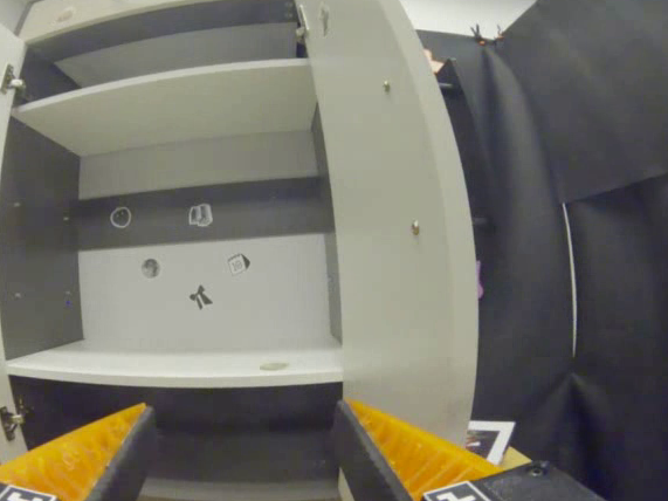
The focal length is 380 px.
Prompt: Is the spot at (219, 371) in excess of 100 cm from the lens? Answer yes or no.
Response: no

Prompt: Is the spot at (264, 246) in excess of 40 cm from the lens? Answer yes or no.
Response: yes

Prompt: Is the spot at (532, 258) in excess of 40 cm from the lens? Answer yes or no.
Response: yes

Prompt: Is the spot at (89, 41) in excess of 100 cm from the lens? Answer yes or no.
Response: no

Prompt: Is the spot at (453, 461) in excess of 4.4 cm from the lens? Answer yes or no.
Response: yes

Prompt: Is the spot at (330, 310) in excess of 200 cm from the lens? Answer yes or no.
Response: no

